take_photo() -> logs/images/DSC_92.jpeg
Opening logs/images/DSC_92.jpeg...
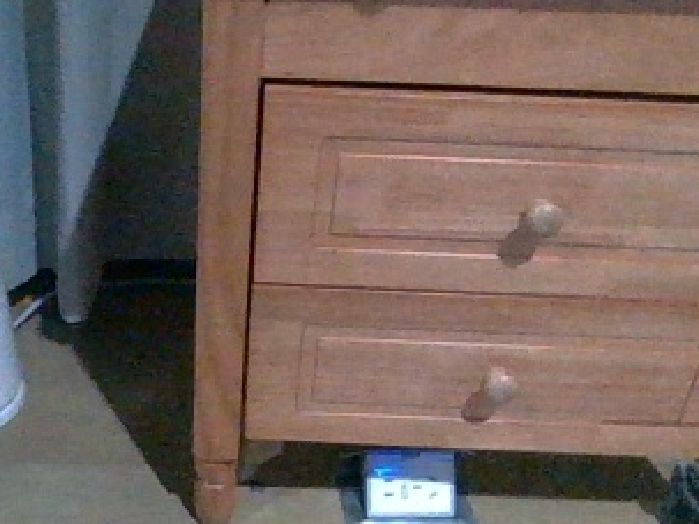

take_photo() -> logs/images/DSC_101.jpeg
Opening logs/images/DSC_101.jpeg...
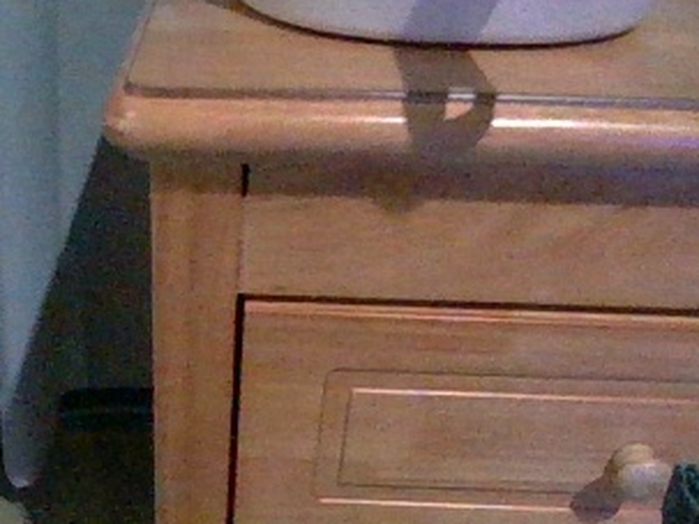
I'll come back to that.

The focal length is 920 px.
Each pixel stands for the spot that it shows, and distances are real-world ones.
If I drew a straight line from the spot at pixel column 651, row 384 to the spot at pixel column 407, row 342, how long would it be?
0.111 metres

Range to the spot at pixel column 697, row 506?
0.099 metres

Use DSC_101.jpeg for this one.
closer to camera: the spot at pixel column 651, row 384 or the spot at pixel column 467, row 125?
The spot at pixel column 467, row 125

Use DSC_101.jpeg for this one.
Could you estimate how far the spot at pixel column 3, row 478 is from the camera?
0.820 metres

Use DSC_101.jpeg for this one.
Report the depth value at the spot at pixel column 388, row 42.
0.400 metres

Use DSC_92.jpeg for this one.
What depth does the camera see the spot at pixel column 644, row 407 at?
0.743 metres

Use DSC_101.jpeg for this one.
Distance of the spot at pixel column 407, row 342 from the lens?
0.400 metres

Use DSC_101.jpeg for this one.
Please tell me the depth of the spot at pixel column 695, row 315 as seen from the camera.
0.415 metres

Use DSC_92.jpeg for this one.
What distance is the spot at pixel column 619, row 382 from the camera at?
0.730 metres

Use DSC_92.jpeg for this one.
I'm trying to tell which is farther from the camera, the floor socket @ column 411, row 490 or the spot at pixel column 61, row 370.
The spot at pixel column 61, row 370

